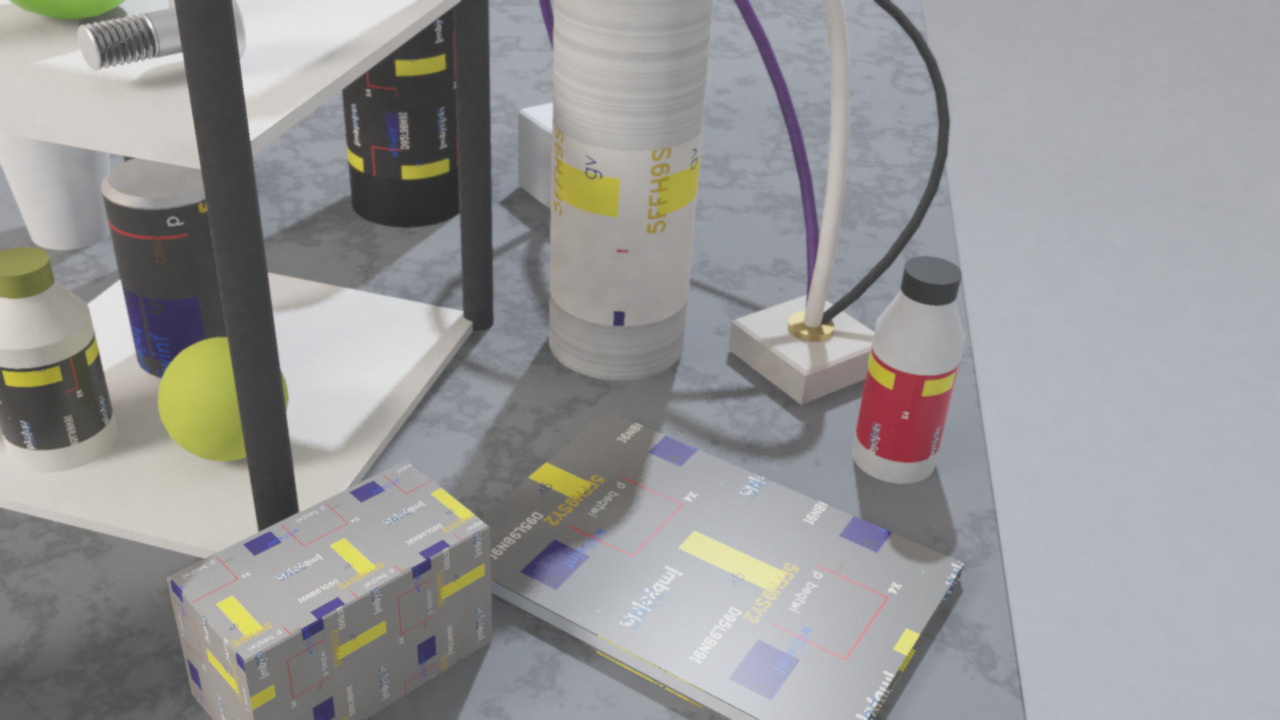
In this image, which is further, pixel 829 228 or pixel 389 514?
pixel 829 228

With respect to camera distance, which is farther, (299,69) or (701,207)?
(701,207)

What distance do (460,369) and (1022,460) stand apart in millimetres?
1671

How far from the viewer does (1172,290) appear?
2.78 m

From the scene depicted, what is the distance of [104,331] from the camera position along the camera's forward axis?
30.37 inches

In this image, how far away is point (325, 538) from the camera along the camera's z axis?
53.0cm

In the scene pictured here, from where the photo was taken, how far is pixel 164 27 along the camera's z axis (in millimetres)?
533

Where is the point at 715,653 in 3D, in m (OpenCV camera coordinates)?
(0.035, 0.136, 0.569)

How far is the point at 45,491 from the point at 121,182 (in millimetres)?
171

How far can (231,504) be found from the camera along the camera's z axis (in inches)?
25.34

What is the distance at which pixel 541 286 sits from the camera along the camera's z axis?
859mm

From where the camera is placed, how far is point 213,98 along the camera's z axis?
1.510ft

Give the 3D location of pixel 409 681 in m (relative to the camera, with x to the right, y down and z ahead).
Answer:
(-0.103, 0.144, 0.551)

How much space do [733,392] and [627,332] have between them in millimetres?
77

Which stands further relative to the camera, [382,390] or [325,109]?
[325,109]

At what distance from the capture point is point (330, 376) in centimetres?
74.4

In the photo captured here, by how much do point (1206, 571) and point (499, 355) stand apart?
1.62m
